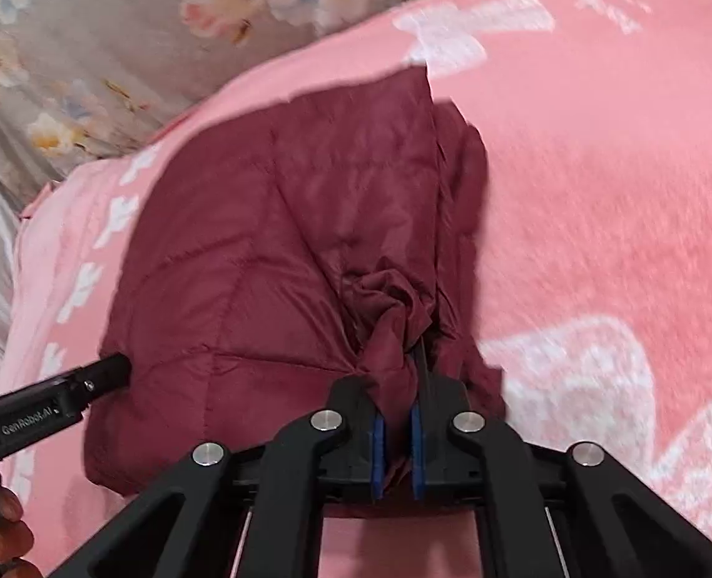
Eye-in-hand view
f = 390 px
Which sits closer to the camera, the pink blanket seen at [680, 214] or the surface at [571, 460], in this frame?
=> the surface at [571, 460]
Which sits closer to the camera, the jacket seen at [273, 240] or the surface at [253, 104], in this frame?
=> the jacket seen at [273, 240]
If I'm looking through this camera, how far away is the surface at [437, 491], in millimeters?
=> 68 mm
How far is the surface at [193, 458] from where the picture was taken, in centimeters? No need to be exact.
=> 7 cm
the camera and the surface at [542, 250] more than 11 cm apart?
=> yes
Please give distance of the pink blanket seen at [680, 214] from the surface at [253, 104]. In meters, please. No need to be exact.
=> 0.56 m
